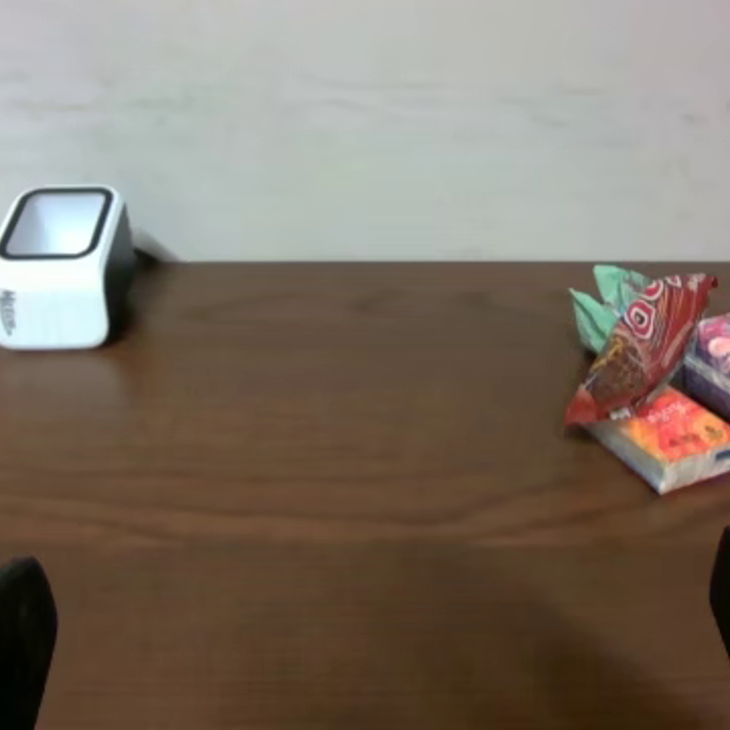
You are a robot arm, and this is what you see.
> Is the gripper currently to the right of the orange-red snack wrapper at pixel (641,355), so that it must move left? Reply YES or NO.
NO
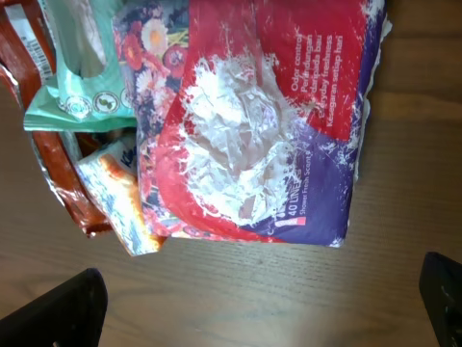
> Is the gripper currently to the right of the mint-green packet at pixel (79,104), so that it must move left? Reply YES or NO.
YES
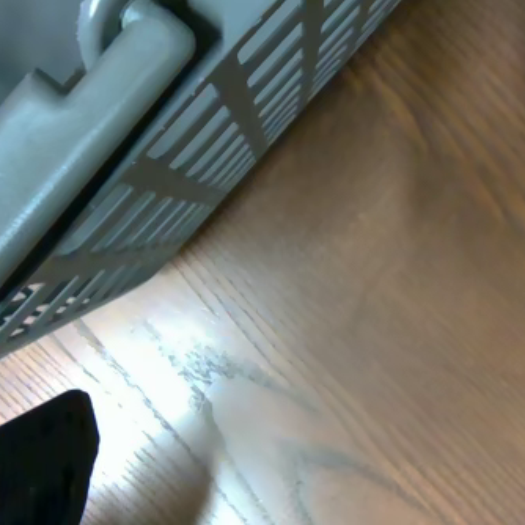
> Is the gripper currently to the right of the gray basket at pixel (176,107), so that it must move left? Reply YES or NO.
YES
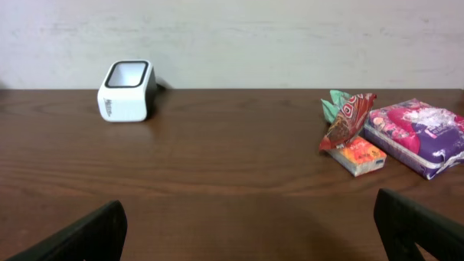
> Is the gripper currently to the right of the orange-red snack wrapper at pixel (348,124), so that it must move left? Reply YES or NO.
NO
